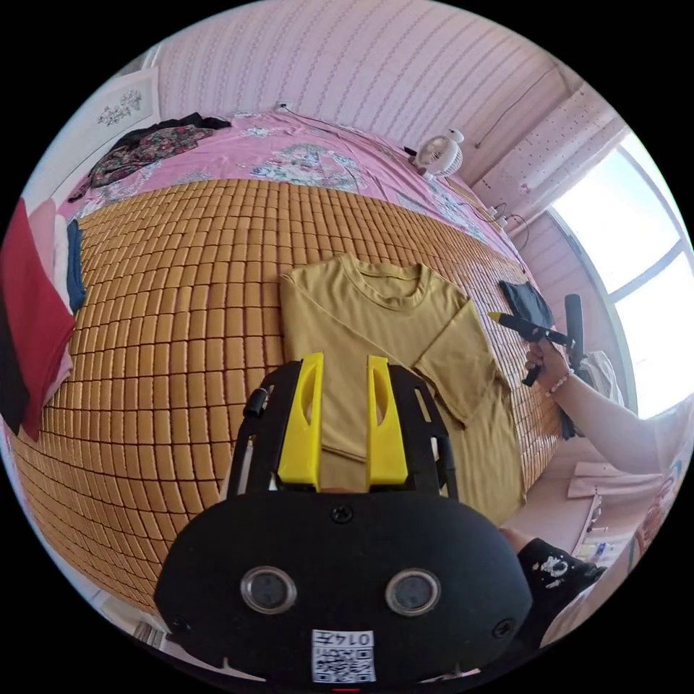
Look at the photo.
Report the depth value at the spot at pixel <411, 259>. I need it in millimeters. The spot at pixel <411, 259> sits about 451 millimeters away.
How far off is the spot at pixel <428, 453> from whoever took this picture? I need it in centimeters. Looks like 6.7 centimeters.
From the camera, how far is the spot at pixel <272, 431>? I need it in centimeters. Somewhere near 7.3 centimeters.
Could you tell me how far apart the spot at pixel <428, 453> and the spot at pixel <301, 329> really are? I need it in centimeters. That's roughly 25.4 centimeters.
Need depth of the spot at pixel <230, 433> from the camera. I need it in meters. 0.211 meters or so.
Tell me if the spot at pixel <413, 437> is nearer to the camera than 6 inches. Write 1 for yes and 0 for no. 1
